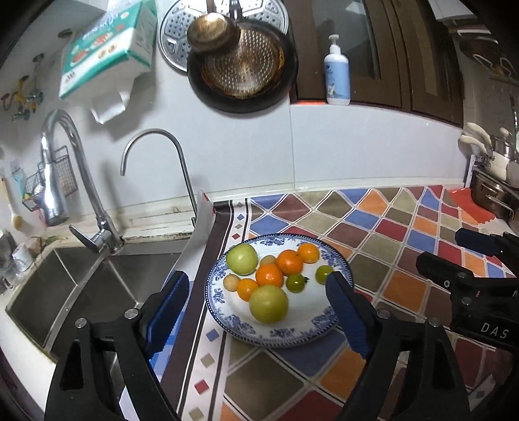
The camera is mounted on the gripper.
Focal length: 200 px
To get to the spot where the big green fruit at (242, 257) is, the bottle at (336, 62) should go, by the camera's axes, 8 in to the left, 17 in down and 1 in back.
Sliding the bottle over to the blue-and-white plate at (310, 316) would move it in the image in this vertical direction: down.
